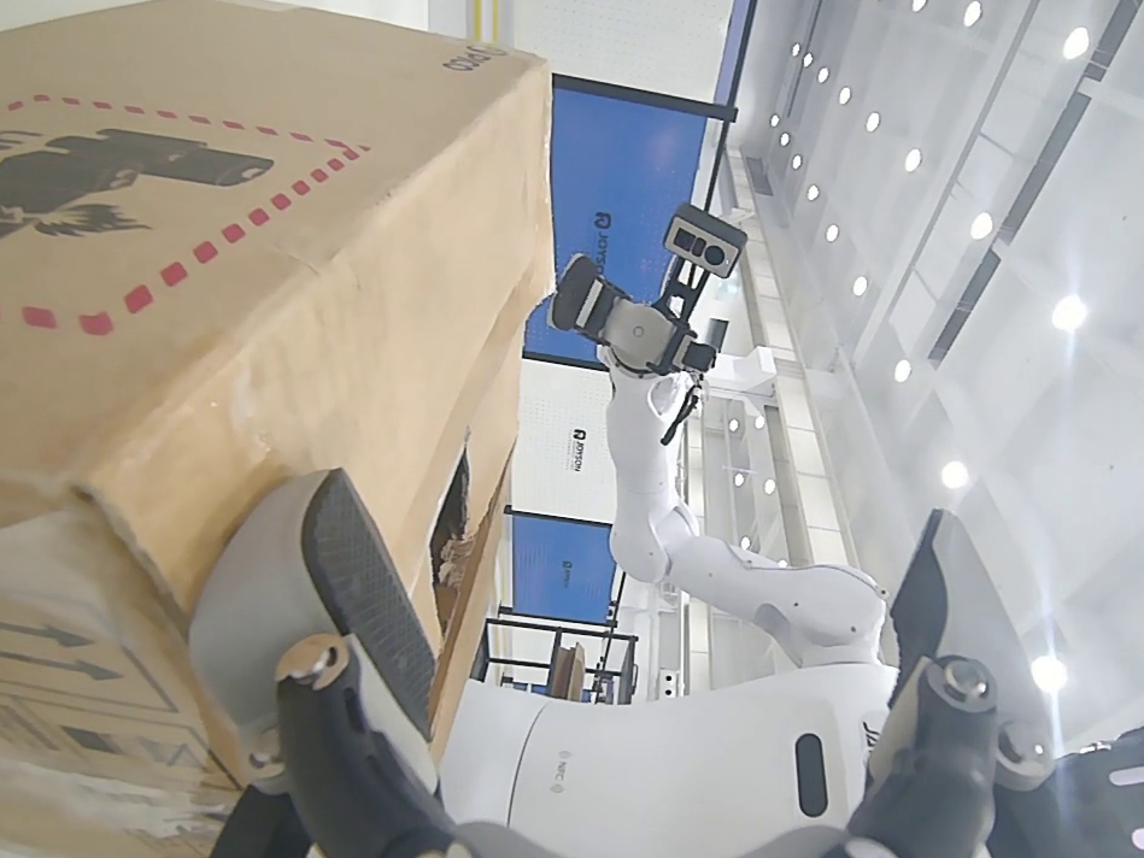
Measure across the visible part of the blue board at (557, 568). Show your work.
Physical size ≈ 77.5 cm
Endpoints: (514, 563), (613, 576)
Size in pixels = √((613 − 514)² + (576 − 563)²) = 100 px
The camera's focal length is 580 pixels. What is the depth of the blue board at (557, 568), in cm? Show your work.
Distance from the camera = focal length × physical size ÷ size in pixels = 580 × 77.5 ÷ 100 = 449.5 cm
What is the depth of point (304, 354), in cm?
9.4
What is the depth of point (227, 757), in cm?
10.1
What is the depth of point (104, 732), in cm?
9.8
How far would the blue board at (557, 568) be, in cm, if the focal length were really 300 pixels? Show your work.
Distance from the camera = focal length × physical size ÷ size in pixels = 300 × 77.5 ÷ 100 = 232.5 cm
